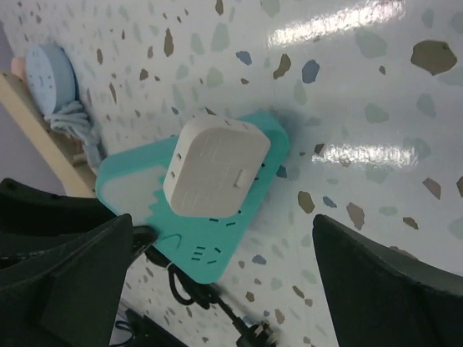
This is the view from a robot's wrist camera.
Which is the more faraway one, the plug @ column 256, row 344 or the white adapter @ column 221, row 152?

plug

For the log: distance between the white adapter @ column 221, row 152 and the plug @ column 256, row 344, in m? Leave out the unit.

0.245

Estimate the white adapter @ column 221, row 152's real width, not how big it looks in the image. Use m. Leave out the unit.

0.052

